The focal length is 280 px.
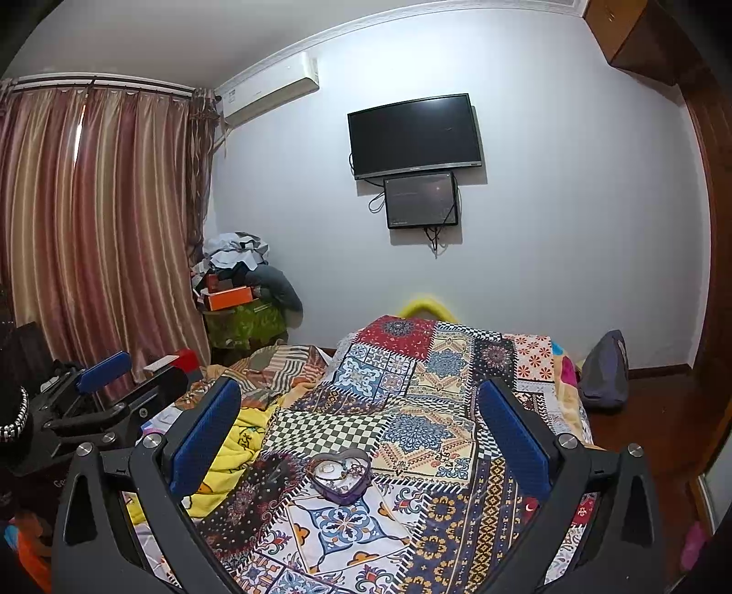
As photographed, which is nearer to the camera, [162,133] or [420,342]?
[420,342]

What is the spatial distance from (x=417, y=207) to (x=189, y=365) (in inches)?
56.54

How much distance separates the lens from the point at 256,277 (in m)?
1.732

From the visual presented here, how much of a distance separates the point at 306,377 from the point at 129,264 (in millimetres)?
1444

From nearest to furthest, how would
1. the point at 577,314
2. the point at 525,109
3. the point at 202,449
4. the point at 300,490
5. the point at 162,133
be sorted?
the point at 202,449 → the point at 300,490 → the point at 525,109 → the point at 577,314 → the point at 162,133

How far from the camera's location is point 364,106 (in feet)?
4.742

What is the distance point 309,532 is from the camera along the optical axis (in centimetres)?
28.9

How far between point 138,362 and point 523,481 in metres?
2.049

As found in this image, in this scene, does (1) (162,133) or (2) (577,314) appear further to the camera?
(1) (162,133)

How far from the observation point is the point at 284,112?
1671 millimetres

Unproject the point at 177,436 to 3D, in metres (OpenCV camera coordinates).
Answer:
(-0.058, 0.044, 0.071)

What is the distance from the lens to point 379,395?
2.456ft

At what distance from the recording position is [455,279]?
5.026 ft

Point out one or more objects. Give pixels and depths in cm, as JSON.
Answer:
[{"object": "heart box", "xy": [341, 475], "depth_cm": 38.4}]

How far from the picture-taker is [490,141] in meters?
1.229

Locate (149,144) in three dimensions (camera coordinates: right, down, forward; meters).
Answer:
(-1.532, -1.173, 1.420)

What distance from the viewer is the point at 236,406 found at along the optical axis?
10.5cm

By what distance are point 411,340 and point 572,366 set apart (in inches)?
22.19
